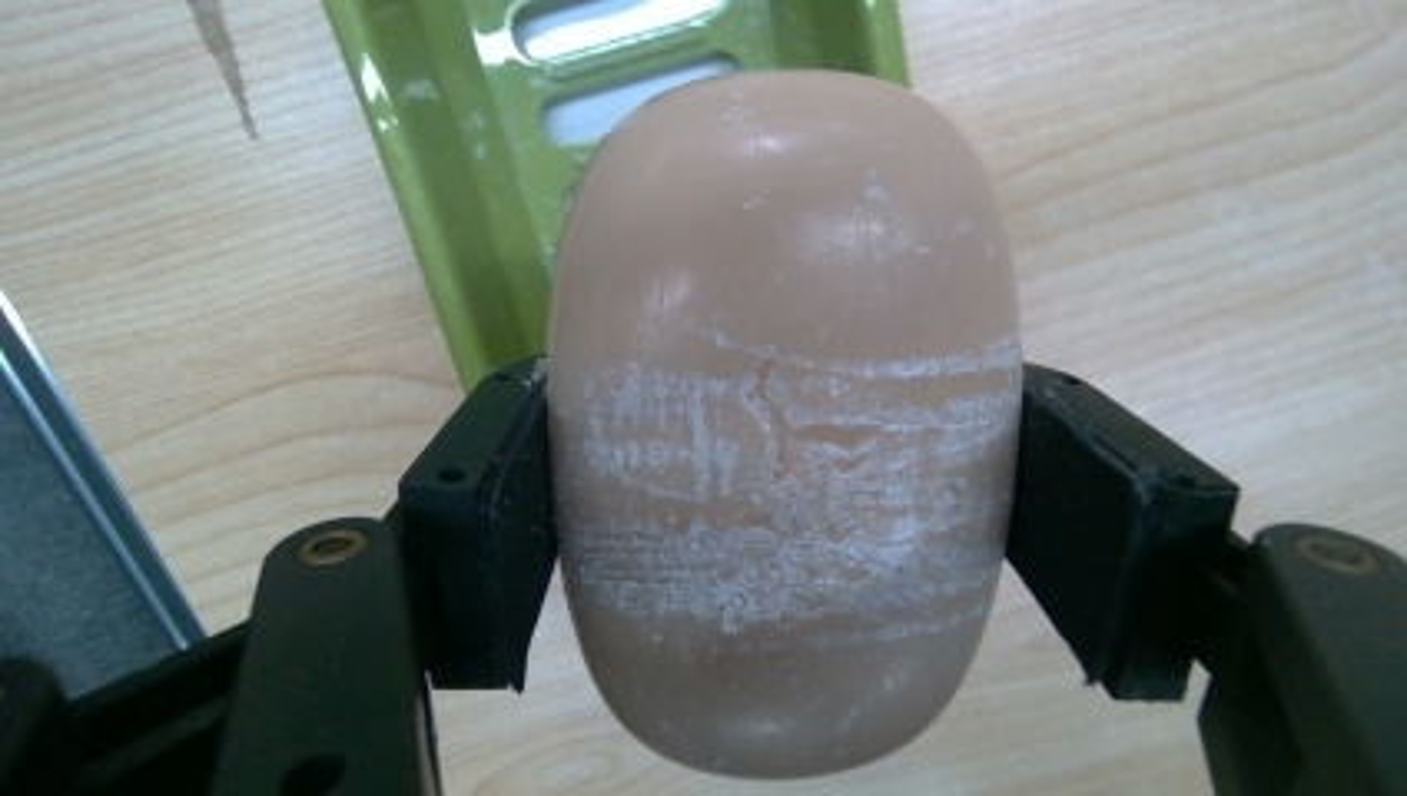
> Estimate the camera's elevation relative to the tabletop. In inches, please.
6.6
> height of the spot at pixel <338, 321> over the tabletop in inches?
0.0
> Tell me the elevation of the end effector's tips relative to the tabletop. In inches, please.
2.4
